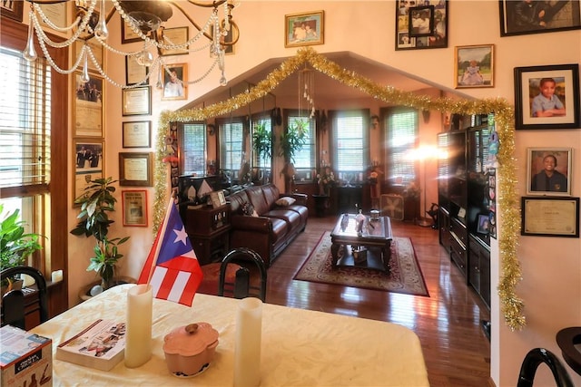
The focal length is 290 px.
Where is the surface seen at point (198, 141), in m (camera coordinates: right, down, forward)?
(-1.25, -0.70, 3.95)

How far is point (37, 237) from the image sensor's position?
7.99 ft

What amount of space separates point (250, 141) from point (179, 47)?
174 inches

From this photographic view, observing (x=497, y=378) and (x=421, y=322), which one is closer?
(x=497, y=378)

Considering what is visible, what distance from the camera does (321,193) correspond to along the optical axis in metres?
7.64

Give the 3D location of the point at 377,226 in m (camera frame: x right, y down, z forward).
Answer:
(1.35, 0.51, 4.53)

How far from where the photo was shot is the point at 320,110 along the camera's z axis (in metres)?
7.67

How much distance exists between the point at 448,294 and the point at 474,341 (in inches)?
34.2

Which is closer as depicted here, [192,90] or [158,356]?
[158,356]

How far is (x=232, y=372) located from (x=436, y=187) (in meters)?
6.77

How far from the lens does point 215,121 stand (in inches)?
177

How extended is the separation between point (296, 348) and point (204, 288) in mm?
1674

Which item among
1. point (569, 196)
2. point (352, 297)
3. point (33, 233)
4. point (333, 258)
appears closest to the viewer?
point (569, 196)

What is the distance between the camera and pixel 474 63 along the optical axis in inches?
79.6

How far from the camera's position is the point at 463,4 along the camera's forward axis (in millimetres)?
2064

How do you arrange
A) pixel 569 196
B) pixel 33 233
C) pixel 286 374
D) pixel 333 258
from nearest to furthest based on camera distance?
pixel 286 374
pixel 569 196
pixel 33 233
pixel 333 258

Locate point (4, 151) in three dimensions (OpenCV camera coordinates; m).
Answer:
(-2.14, -0.31, 2.17)

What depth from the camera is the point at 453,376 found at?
6.91 feet

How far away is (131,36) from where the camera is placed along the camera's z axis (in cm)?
276

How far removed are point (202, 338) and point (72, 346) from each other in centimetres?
52

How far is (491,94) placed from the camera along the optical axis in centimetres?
199

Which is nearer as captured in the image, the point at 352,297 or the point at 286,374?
the point at 286,374

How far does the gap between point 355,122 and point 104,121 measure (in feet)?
19.6
